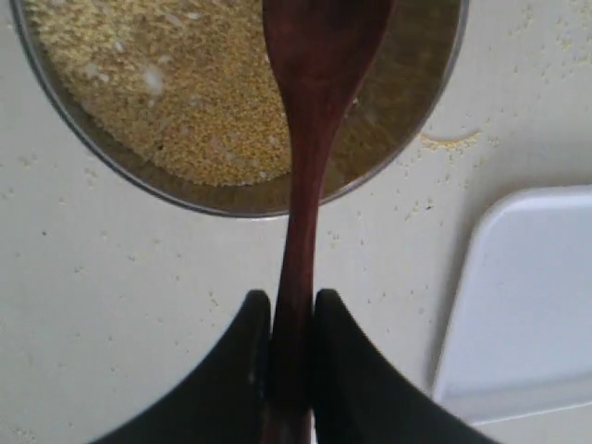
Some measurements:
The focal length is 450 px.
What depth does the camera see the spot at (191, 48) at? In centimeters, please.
16.0 centimetres
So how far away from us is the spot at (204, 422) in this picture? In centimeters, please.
6.4 centimetres
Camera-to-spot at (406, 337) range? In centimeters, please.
31.3 centimetres
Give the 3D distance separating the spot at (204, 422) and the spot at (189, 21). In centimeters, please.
13.3 centimetres
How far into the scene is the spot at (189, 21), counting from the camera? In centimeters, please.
15.6 centimetres
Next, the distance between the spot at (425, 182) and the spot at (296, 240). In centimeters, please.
17.6 centimetres
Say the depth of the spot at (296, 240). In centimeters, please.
10.5 centimetres
